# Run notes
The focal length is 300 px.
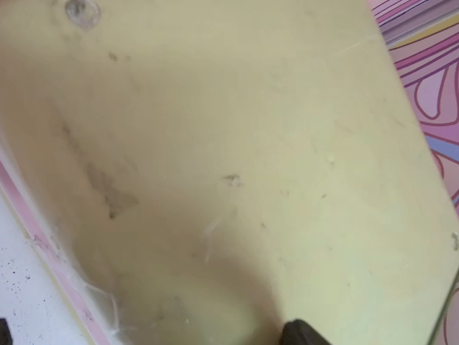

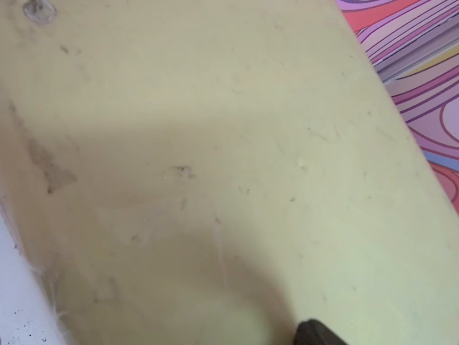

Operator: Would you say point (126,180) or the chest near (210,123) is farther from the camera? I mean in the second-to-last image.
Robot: The chest near (210,123).
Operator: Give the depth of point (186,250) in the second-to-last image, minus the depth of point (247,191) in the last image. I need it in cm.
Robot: -2.3cm.
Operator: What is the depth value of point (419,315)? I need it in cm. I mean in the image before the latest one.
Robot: 17.3cm.
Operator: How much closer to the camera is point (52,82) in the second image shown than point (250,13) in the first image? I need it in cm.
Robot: 3.5cm.
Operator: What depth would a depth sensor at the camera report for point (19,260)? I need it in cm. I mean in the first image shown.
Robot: 23.4cm.
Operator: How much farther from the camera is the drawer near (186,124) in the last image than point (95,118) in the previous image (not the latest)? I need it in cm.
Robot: 3.1cm.
